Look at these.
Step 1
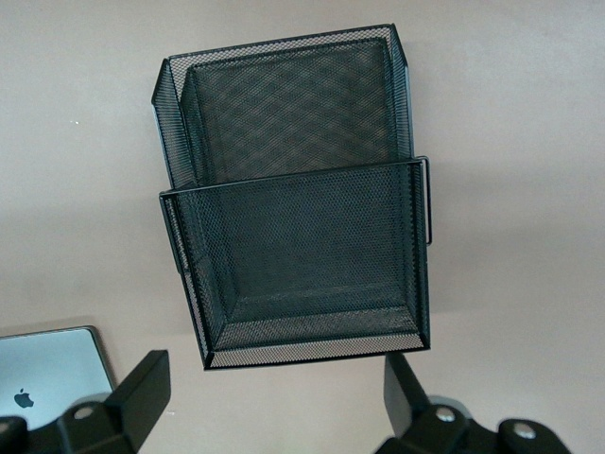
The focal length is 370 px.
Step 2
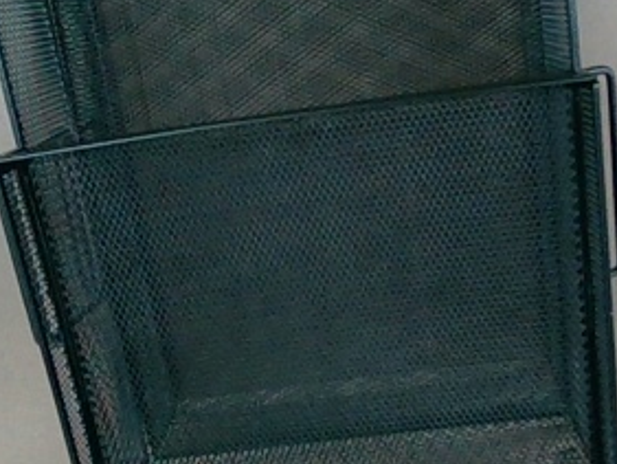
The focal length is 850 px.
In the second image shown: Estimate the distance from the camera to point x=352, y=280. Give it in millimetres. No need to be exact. Approx. 512 mm
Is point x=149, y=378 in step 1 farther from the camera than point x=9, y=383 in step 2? No
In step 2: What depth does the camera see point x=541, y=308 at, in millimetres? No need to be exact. Approx. 503 mm
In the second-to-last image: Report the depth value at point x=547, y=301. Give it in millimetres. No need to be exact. Approx. 525 mm
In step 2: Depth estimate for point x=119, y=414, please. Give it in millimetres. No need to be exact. Approx. 440 mm
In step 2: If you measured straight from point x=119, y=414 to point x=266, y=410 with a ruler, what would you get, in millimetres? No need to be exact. Approx. 118 mm
